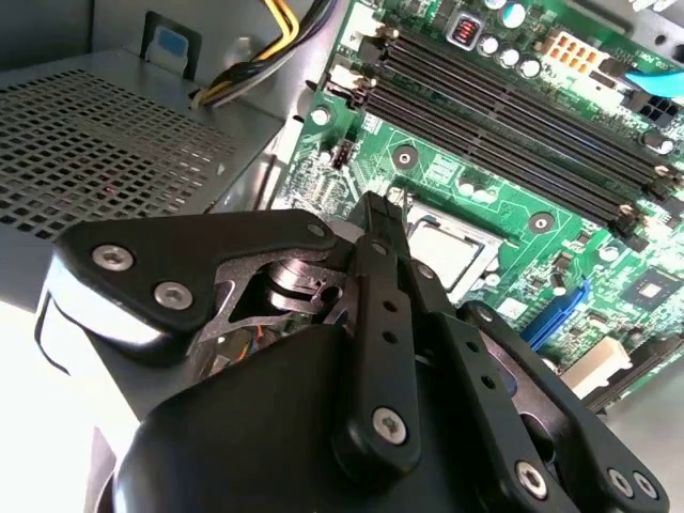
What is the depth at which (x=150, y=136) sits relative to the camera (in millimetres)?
145

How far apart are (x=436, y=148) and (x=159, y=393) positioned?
161 millimetres

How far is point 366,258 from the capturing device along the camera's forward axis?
0.387 ft

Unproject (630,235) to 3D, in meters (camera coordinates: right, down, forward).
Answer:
(0.126, -0.008, 0.182)

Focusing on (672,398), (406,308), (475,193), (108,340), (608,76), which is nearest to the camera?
(108,340)

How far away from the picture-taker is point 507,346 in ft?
0.365

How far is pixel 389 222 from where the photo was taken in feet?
0.484

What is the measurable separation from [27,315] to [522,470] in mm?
92

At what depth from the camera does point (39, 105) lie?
13.2 centimetres

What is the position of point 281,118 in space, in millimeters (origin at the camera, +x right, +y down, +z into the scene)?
(-29, -65, 203)

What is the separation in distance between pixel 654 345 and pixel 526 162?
134 mm

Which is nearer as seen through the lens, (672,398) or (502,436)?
(502,436)

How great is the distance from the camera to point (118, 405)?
6.5 cm

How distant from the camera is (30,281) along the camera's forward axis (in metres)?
0.084

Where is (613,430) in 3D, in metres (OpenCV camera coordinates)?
(0.177, 0.114, 0.271)

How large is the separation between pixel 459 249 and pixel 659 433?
0.190 m

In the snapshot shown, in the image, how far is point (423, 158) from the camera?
196 millimetres

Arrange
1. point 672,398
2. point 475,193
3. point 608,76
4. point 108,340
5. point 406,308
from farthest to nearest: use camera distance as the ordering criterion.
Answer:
point 672,398
point 475,193
point 608,76
point 406,308
point 108,340

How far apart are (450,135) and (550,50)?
0.047 m

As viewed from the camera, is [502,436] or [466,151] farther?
[466,151]

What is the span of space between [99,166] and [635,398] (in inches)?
12.15

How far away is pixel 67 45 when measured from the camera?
0.610 ft
